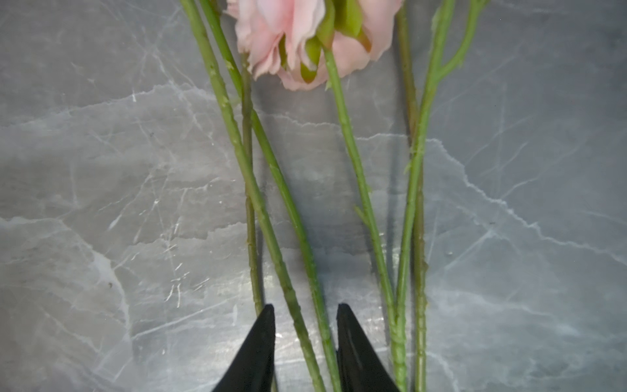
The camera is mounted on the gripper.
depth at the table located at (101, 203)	0.128 m.
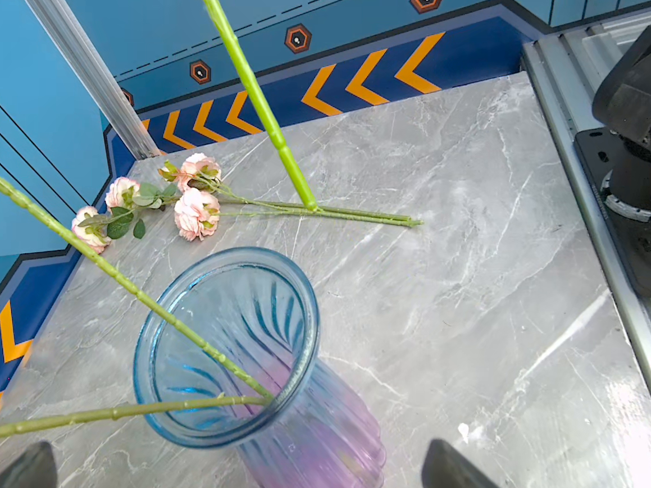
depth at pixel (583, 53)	0.599 m.
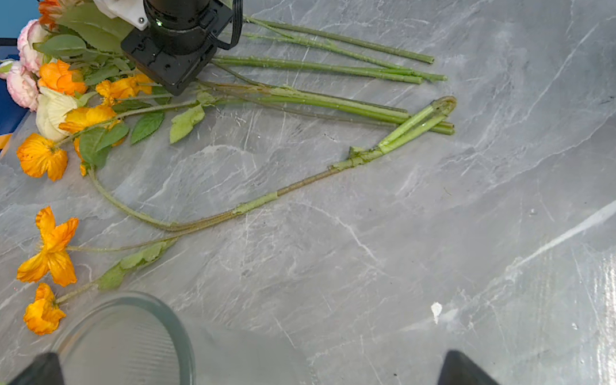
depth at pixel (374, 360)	0.310 m.
